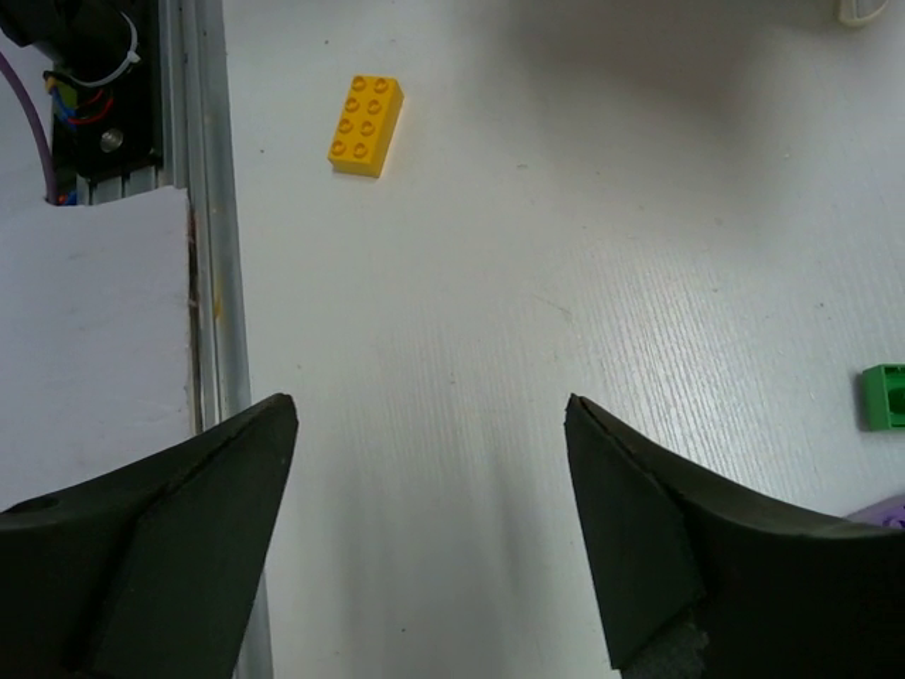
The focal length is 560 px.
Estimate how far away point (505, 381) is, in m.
0.33
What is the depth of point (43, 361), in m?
0.40
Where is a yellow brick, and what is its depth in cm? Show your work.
Pixel: (372, 105)
Opposite edges: (351, 172), (381, 76)
Size in pixels = sqrt((381 - 351)^2 + (172 - 76)^2) = 101 px
True size: about 6.7 cm
Depth = focal length * true size / size in pixels = 560 * 6.7 / 101 = 37.1 cm
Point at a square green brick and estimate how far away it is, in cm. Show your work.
Pixel: (874, 385)
Opposite edges: (883, 365), (883, 429)
Size in pixels = 429 - 365 = 64 px
True size: about 3.1 cm
Depth = focal length * true size / size in pixels = 560 * 3.1 / 64 = 27.1 cm
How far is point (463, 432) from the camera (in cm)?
32.5
